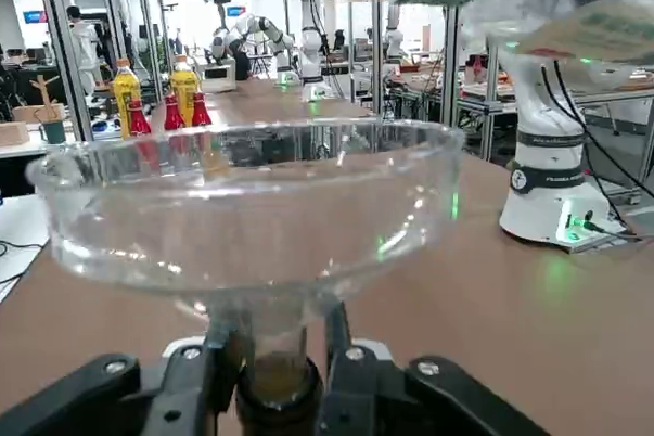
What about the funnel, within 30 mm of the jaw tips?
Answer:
no
